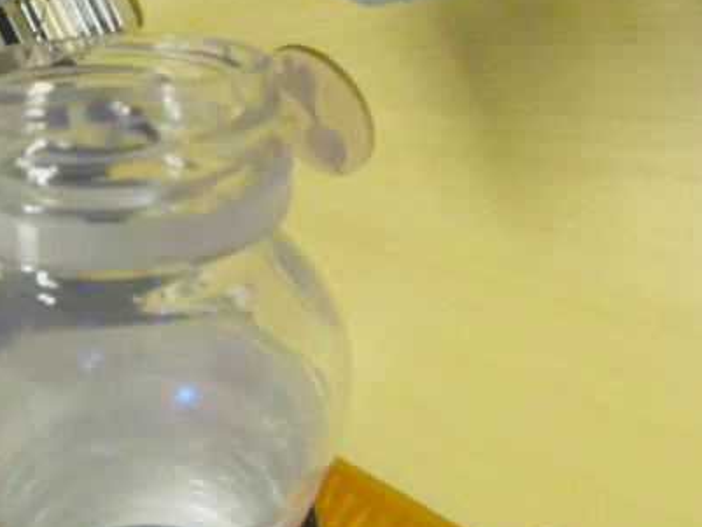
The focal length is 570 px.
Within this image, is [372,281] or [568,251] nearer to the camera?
[568,251]

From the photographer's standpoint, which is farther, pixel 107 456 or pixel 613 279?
pixel 613 279

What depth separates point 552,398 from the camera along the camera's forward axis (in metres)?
0.314

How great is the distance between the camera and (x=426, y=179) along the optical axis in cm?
28.8

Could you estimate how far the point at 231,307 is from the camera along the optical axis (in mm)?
75

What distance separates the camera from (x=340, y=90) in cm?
28.3

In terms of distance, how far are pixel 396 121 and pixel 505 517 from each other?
374 millimetres

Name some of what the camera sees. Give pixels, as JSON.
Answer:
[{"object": "yellow wooden table", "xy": [676, 235]}, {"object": "clear ribbed bottle cap", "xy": [60, 4]}, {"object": "clear glass bottle", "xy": [133, 340]}]

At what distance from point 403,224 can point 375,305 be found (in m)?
0.095

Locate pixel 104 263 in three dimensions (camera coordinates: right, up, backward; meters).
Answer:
(-0.028, 0.000, -0.061)

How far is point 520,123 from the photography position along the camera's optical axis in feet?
0.750

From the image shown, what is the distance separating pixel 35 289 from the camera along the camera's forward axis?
6.4 centimetres

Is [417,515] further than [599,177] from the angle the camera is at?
No

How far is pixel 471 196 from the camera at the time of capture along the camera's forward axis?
27.2 cm

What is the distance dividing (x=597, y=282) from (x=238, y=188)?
22.2 centimetres

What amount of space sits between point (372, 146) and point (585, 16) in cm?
14.7

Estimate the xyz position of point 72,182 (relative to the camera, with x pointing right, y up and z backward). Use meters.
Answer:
(-0.031, 0.010, -0.059)

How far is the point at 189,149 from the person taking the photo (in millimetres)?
64
